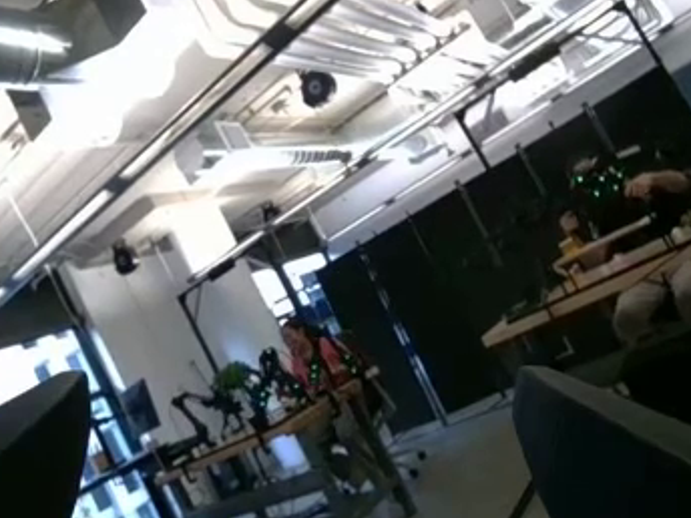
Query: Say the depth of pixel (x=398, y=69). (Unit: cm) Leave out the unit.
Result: 384.6
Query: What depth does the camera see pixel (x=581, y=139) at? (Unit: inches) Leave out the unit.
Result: 125.3
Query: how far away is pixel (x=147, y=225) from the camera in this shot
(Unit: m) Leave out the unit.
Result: 4.514
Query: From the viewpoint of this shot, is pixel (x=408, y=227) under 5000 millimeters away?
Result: yes
